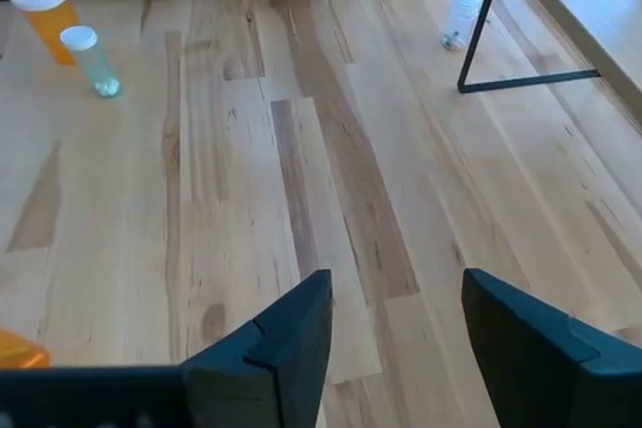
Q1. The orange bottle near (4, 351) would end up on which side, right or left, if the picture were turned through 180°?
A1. right

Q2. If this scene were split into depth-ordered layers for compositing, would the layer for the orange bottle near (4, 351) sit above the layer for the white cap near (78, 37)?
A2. yes

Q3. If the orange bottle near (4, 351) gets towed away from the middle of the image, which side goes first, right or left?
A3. left

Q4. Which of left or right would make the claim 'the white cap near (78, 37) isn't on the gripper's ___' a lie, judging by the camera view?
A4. left

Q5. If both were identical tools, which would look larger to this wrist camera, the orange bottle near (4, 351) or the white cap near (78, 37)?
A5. the orange bottle

